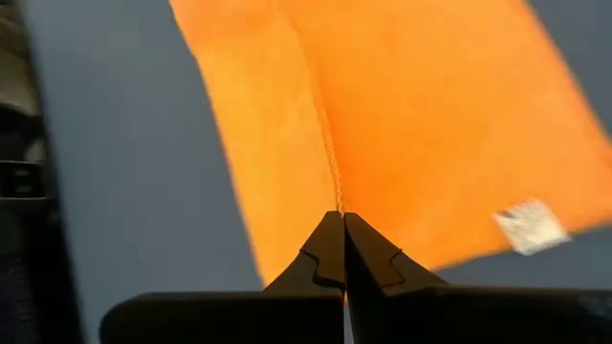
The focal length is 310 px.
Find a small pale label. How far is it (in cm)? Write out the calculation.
Position in the image: (525, 226)
Opposite edges: (522, 202), (542, 250)
Size in pixels = √((542 − 522)² + (250 − 202)²) = 52 px
Actual size ≈ 2.4 cm
Depth = focal length × actual size / size in pixels = 310 × 2.4 / 52 = 14.3 cm
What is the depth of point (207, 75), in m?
0.259
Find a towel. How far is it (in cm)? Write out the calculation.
Position in the image: (430, 115)
Opposite edges: (223, 141), (589, 108)
Size in pixels = √((589 − 223)² + (141 − 108)²) = 367 px
Actual size ≈ 22.1 cm
Depth = focal length × actual size / size in pixels = 310 × 22.1 / 367 = 18.7 cm
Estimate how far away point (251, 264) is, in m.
0.223
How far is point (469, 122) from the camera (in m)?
0.169
